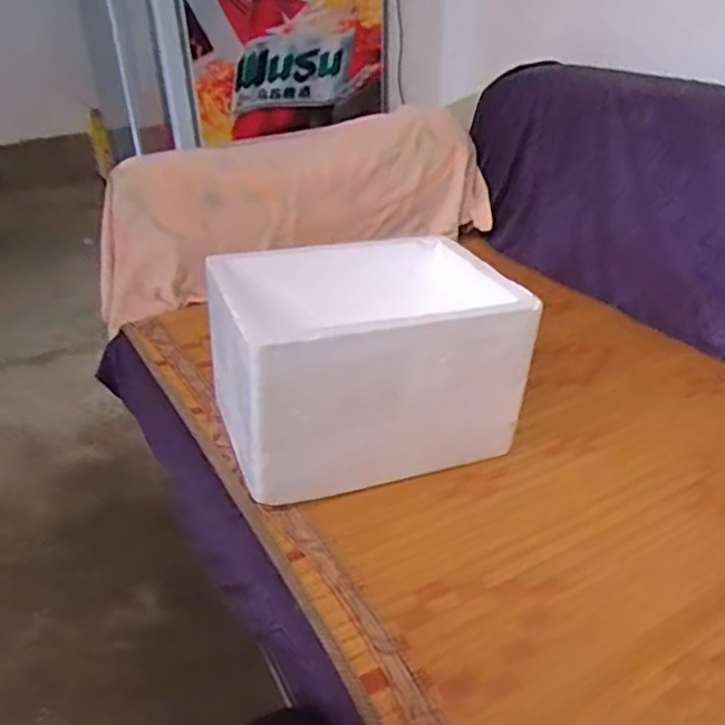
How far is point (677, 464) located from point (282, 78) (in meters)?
1.391

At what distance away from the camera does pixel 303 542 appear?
63.7 cm

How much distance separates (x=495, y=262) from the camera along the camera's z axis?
1299 millimetres

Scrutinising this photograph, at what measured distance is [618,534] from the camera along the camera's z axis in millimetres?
664

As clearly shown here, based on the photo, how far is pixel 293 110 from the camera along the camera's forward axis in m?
1.654

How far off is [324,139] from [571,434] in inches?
32.58

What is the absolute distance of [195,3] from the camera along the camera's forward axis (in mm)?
2032

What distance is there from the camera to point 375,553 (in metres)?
0.631

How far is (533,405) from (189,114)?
4.843ft

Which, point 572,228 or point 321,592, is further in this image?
point 572,228

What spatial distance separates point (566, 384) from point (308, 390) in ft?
1.542

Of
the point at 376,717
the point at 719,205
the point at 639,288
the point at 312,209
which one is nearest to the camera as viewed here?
the point at 376,717

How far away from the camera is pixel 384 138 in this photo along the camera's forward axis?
1.352m

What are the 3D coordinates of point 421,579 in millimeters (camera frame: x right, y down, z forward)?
(56, 206, 607)

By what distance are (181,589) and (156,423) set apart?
41.4 centimetres

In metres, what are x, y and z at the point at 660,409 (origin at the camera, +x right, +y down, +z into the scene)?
(0.403, 0.064, 0.865)

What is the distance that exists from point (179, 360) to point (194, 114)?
122.9 centimetres

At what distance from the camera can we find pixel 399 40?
5.753ft

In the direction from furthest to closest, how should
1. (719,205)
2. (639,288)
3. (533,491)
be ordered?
(639,288)
(719,205)
(533,491)

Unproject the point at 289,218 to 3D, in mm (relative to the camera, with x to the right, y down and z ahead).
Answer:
(-147, -291, 1289)

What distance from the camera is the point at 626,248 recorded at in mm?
1124

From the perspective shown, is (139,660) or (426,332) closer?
(426,332)

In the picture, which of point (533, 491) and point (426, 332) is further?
point (533, 491)
